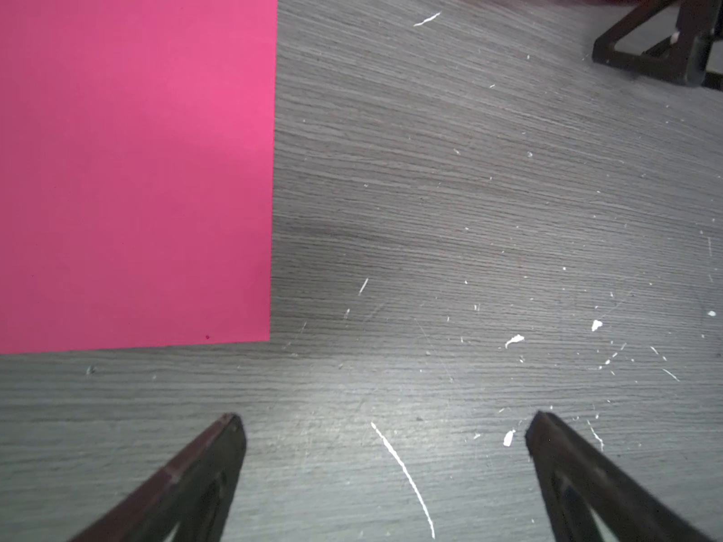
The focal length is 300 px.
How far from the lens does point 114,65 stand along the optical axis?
6.12 inches

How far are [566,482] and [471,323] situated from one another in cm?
12.3

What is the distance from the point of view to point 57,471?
14.5 cm

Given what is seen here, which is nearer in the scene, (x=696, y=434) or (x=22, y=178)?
(x=22, y=178)

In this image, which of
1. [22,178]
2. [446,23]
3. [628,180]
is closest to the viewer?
[22,178]

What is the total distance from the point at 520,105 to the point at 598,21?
11.8cm

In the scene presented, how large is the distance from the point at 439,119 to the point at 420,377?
0.157 meters

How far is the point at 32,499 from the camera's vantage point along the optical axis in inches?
5.64

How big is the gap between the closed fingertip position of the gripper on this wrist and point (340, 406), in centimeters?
8.3

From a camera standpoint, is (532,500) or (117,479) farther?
(532,500)

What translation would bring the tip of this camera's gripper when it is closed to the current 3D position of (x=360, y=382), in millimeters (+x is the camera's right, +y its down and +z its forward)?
(-6, 12, 81)

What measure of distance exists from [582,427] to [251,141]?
284 millimetres

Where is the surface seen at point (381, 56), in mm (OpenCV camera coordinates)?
(13, -128, 188)

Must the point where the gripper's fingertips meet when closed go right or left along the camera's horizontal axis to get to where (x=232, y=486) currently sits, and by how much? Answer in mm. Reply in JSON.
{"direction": "left", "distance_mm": 45}

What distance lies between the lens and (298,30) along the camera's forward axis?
177mm

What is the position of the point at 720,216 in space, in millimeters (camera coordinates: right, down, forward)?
(336, -48, 260)

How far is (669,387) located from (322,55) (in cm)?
35.2

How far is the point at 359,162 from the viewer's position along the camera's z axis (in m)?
0.183

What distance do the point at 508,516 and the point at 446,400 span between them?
0.281 ft

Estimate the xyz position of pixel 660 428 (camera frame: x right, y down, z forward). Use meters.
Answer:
(0.240, 0.119, 0.231)

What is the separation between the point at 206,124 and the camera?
16.4 cm

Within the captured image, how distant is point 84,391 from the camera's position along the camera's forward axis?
149 millimetres

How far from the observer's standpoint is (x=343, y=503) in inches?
6.80

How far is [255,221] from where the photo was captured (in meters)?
0.168

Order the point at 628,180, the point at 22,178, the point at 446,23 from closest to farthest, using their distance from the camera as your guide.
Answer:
the point at 22,178, the point at 446,23, the point at 628,180

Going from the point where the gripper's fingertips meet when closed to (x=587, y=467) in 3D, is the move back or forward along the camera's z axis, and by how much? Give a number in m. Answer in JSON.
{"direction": "back", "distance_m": 0.027}
